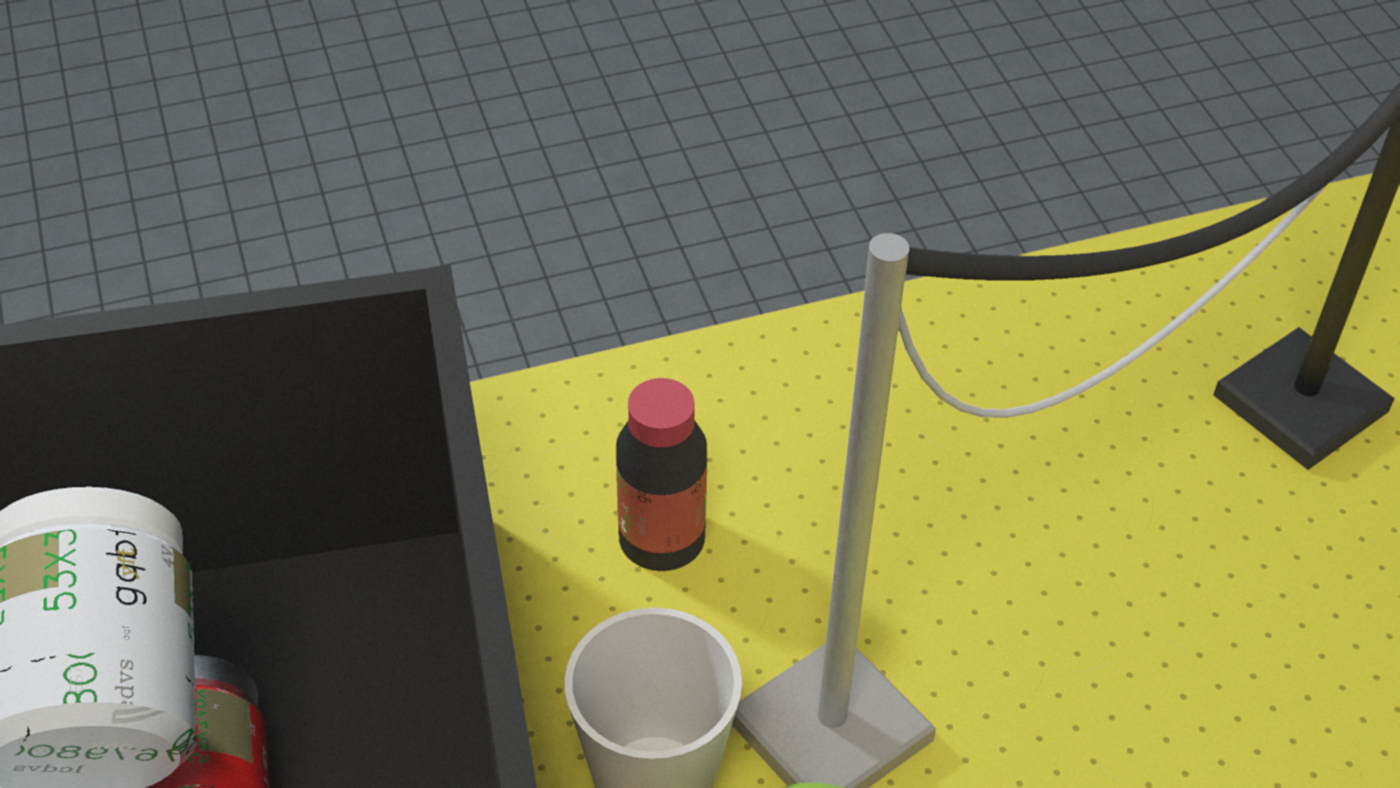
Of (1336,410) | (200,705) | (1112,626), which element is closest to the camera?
(200,705)

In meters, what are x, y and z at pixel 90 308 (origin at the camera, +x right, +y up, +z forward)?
(-0.684, 0.096, 2.131)

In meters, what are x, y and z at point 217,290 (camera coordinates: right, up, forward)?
(-0.547, 0.117, 2.152)

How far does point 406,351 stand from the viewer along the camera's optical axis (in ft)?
2.675

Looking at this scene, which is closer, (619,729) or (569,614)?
(619,729)

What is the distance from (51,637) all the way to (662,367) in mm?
403

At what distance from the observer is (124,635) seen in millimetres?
668

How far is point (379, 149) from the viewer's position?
2313 mm

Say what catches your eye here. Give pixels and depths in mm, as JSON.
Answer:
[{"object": "bottle", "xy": [661, 477], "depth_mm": 853}, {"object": "jar", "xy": [94, 642], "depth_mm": 661}]

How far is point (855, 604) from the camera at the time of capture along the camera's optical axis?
76.3 centimetres

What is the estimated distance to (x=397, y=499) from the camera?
2.913ft

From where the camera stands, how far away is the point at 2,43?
8.003 feet

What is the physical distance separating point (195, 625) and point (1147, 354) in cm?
50.2

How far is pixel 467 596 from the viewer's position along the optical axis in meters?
0.890

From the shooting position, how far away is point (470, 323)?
6.965 feet

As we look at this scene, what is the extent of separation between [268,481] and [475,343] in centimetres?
124.7

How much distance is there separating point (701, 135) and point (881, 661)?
1.532 meters

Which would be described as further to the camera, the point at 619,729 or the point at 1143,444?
the point at 1143,444
